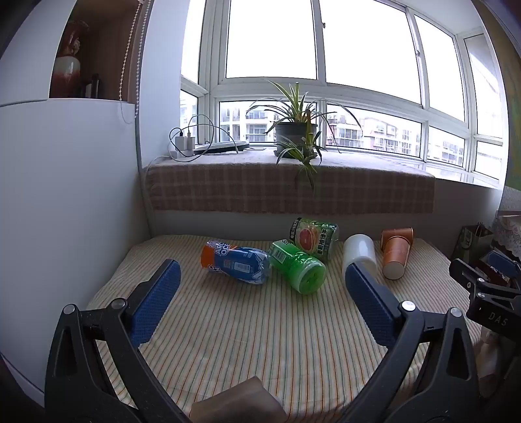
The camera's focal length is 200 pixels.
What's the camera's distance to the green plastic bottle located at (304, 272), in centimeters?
30.8
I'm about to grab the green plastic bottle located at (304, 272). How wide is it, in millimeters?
57
